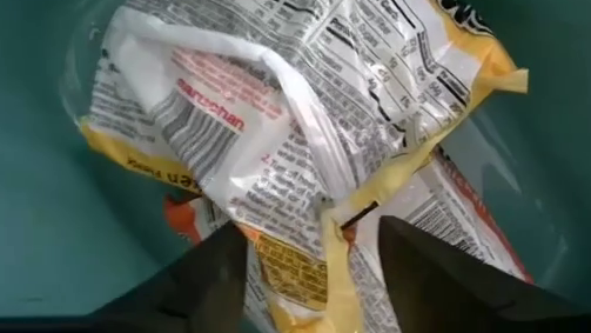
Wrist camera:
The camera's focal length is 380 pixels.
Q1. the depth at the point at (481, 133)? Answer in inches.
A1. 6.6

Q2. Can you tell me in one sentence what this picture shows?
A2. Crumpled food packaging with printed labels lies against a teal-green background, with two dark, blurry gripper fingers reaching in from the bottom.

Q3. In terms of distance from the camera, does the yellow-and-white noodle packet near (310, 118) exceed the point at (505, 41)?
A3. no

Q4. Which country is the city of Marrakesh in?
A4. Marrakesh is in Morocco.

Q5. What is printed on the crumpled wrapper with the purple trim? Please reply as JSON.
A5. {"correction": "The trim on the crumpled wrapper is yellow, not purple.", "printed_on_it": "small dark text, some red text and a barcode"}

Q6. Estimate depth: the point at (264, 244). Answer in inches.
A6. 3.8

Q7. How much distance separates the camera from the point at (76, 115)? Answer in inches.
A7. 6.6

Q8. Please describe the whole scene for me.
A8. A crumpled white wrapper with yellow edges, covered in small print, lies on top of another white package with red edging and a barcode. Everything around them is a plain teal-green. Two dark, out-of-focus gripper fingers come in from the bottom of the view.

